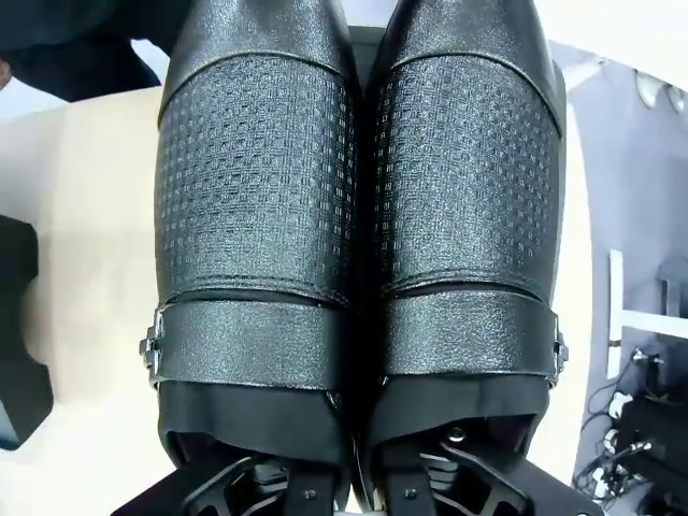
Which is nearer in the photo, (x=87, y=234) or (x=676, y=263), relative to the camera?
(x=87, y=234)

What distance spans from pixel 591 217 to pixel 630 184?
276 millimetres

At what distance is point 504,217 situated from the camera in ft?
0.32

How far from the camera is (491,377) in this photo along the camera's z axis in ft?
0.29

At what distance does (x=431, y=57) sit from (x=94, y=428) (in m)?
0.36

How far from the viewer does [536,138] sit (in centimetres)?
10.3

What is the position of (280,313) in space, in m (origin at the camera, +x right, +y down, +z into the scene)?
(-0.016, 0.012, 0.095)

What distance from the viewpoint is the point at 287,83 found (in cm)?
10.2

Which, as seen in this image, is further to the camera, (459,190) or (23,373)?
(23,373)

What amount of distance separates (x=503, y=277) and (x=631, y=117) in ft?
5.60

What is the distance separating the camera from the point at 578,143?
30.5cm

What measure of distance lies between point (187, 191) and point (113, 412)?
0.874ft

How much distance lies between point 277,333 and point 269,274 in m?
0.01

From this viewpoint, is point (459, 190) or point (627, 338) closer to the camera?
point (459, 190)

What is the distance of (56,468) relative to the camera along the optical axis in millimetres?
264

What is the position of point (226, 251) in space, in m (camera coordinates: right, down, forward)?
(-0.031, -0.004, 0.099)

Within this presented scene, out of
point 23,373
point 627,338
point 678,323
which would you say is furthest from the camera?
point 627,338

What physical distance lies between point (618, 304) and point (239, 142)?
58.75 inches

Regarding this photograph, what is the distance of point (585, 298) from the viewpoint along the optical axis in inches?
12.02

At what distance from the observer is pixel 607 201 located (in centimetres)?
119.2

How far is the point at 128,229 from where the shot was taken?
0.901 feet

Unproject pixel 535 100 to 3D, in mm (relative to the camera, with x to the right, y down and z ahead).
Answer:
(59, -51, 103)

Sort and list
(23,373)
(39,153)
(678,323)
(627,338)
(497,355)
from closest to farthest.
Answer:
(497,355), (23,373), (39,153), (678,323), (627,338)
